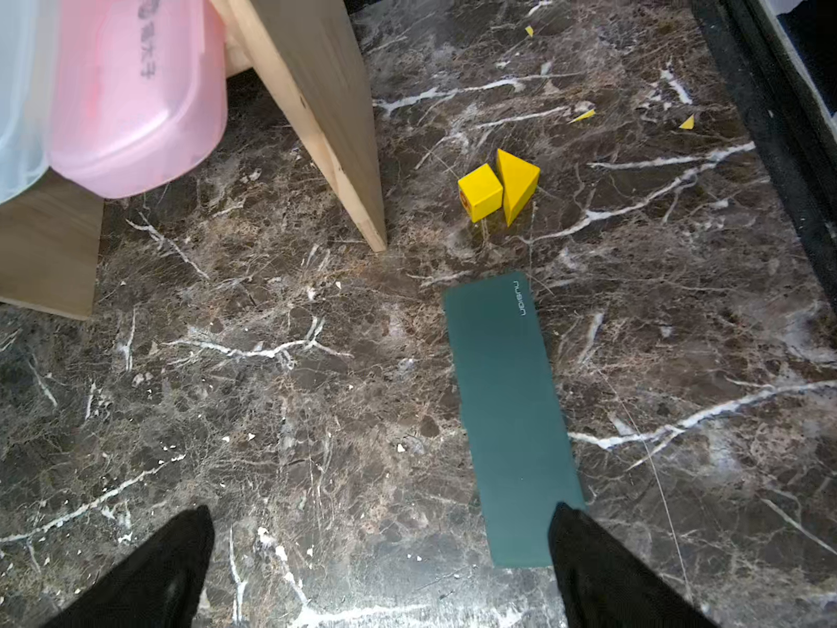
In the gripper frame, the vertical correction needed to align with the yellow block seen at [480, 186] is 5.0 cm up.
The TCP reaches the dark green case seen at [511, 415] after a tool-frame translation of 10.0 cm to the right, 8.8 cm down and 14.5 cm forward.
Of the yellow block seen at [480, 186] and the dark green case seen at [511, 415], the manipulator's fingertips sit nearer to the dark green case.
